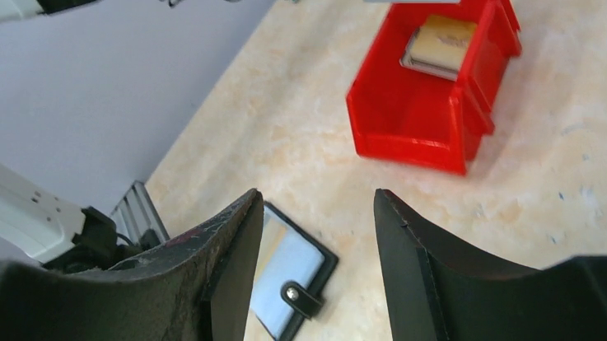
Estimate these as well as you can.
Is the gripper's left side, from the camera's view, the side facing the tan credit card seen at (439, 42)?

no

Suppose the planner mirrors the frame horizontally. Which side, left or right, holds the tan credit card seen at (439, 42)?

left

